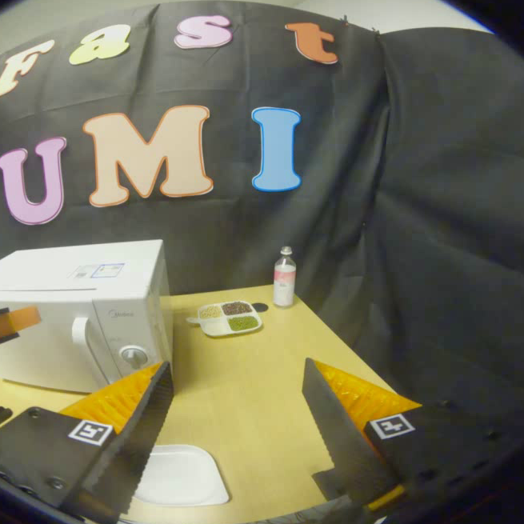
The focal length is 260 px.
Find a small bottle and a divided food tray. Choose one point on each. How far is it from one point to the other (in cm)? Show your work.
Small bottle: pixel (284, 283), depth ≈ 70.0 cm
Divided food tray: pixel (223, 318), depth ≈ 66.1 cm
Difference in the image plane ≈ 19.5 cm
Depth difference = 70.0 − 66.1 = 3.9 cm
Total distance = √(difference in the image plane² + depth difference²) = √(19.5² + 3.9²) = 19.9 cm
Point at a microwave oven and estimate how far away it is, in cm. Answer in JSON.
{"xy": [95, 286], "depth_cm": 34.2}
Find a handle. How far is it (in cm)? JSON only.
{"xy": [82, 322], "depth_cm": 30.8}
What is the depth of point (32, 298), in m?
0.298
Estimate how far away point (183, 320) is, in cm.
67.2
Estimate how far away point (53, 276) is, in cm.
37.1
